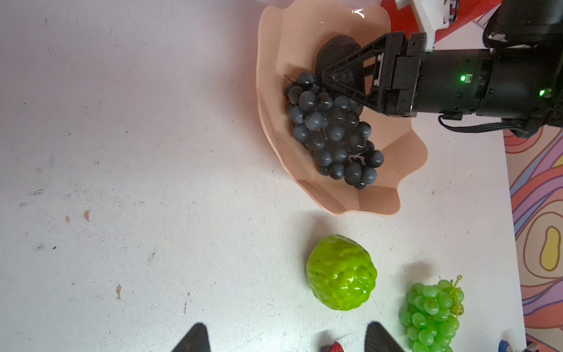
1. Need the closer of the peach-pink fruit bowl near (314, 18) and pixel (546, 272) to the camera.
Should be the peach-pink fruit bowl near (314, 18).
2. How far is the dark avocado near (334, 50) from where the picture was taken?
The dark avocado near (334, 50) sits about 306 millimetres away.
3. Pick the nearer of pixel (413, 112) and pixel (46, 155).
That would be pixel (46, 155).
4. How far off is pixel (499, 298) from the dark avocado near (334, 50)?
~583 millimetres
